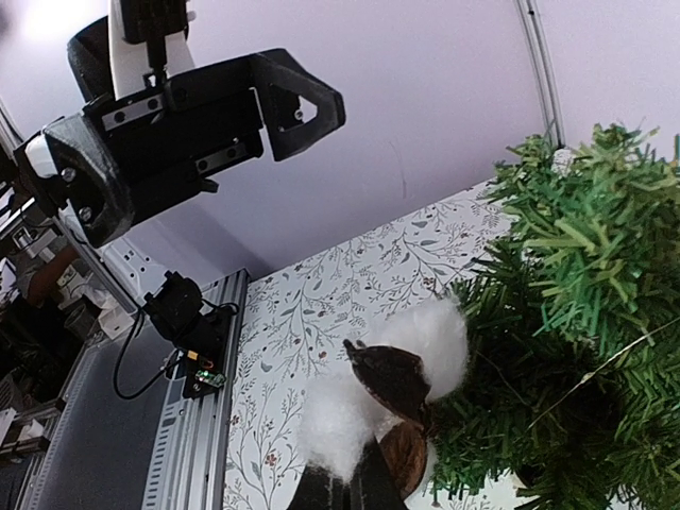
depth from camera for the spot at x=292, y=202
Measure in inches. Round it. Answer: 27 inches or so.
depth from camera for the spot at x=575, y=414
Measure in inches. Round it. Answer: 5 inches or so.
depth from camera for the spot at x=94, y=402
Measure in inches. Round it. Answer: 23 inches or so.
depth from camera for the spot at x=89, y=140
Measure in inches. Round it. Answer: 4 inches or so.
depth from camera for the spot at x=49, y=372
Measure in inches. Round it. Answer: 87 inches or so.
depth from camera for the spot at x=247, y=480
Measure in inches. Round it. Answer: 14 inches or so.
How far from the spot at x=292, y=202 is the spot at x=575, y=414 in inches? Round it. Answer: Roughly 25 inches in a straight line.
